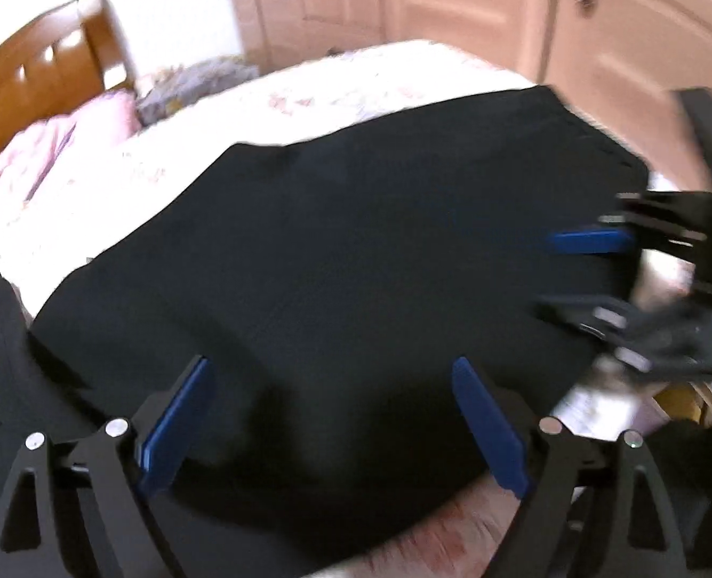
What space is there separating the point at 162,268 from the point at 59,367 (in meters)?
0.109

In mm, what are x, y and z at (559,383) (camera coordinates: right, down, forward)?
(114, 54, 154)

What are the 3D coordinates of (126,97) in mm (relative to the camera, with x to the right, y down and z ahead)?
(-932, -778, 936)

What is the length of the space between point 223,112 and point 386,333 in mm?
357

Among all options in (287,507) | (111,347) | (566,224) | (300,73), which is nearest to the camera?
(287,507)

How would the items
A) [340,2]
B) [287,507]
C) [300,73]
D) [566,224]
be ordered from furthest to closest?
[340,2] > [300,73] > [566,224] > [287,507]

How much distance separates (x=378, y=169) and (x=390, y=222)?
0.185ft

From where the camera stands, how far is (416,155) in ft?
0.850

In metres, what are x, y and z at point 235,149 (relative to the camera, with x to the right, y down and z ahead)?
(-0.103, -0.120, 0.253)

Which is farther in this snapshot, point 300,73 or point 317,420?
point 300,73

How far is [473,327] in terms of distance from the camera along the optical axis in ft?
0.570

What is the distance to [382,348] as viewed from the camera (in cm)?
17.4

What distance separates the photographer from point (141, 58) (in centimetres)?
106.5

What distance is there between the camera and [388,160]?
25.5cm

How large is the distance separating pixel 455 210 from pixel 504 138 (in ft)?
0.406

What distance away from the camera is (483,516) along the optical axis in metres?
0.131

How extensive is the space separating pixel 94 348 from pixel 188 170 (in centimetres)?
20.6

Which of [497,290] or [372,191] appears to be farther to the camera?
[372,191]

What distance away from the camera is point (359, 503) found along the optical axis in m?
0.134

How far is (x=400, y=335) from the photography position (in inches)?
6.97

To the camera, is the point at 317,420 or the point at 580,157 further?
the point at 580,157

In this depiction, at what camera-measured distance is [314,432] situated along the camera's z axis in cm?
15.1

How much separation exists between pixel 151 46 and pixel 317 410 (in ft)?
5.958
